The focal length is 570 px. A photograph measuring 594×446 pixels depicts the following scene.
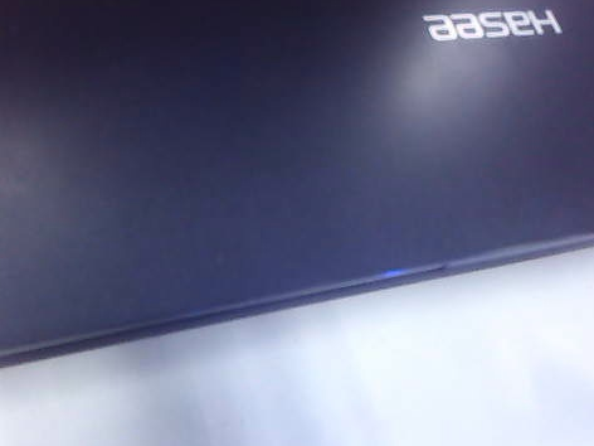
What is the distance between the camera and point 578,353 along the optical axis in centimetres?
21.6

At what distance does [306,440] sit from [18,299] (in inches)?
3.93

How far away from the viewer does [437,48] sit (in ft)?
0.59

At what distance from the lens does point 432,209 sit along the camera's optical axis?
156 mm

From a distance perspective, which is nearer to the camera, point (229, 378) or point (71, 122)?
point (71, 122)

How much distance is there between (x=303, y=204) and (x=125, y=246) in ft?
0.15

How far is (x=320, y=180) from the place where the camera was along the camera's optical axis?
0.498ft

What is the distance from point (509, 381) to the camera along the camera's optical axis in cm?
20.4

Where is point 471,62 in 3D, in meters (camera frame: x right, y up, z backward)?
(0.053, 0.049, -0.180)

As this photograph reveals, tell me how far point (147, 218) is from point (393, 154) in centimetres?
7.0

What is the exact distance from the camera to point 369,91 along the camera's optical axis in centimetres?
16.7

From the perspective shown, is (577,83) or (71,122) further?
(577,83)

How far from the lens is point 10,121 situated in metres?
0.14

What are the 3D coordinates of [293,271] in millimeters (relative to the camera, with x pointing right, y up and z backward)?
(-1, -12, -138)

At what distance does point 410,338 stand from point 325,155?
82 mm

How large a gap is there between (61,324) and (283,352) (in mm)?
86

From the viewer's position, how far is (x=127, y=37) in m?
0.15

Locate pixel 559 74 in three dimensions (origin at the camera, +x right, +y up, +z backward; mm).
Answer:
(83, 47, -187)

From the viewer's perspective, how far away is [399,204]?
0.15 metres

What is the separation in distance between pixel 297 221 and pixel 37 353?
0.07 metres
